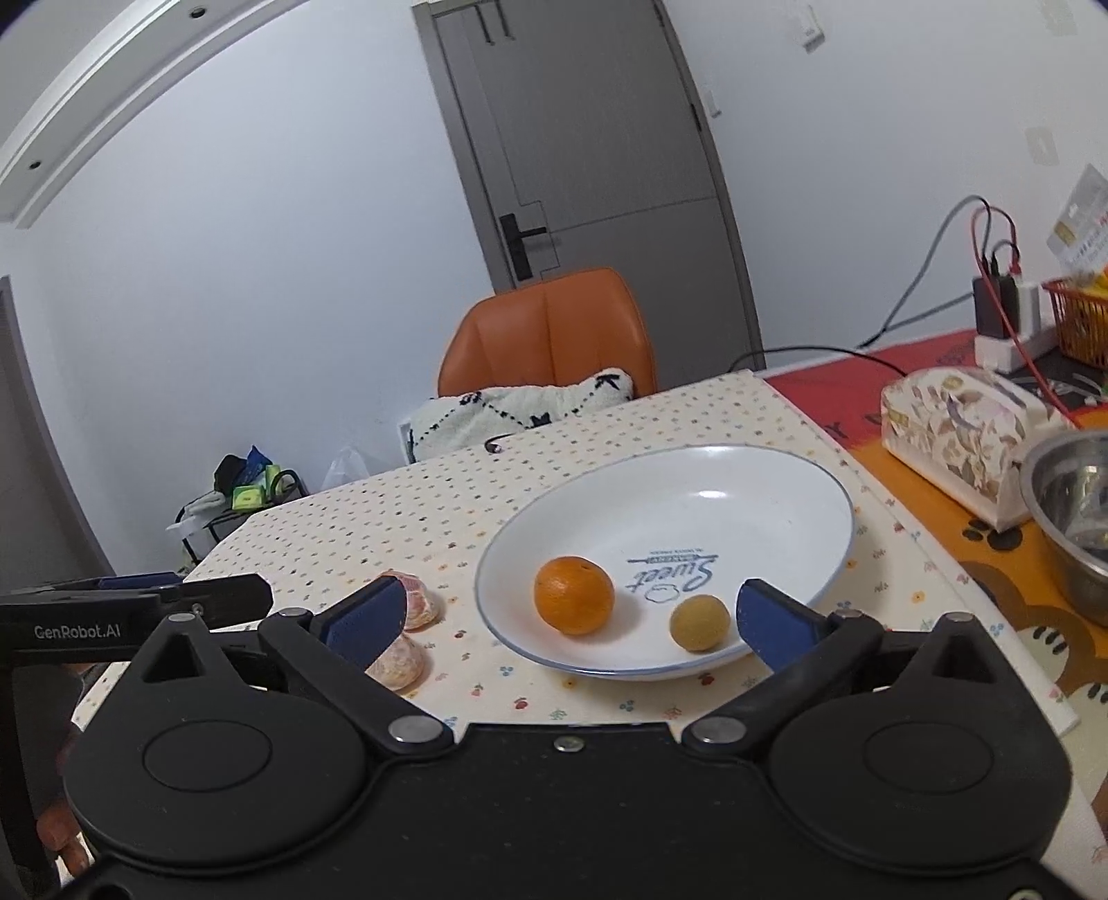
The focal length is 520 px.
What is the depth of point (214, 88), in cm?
132.8
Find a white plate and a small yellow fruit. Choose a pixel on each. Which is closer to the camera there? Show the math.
White plate: at (683, 523), depth ≈ 32.9 cm
Small yellow fruit: at (698, 623), depth ≈ 21.8 cm
Compare the depths: 21.8 < 32.9
Answer: small yellow fruit
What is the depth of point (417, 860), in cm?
3.6
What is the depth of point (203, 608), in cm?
15.3
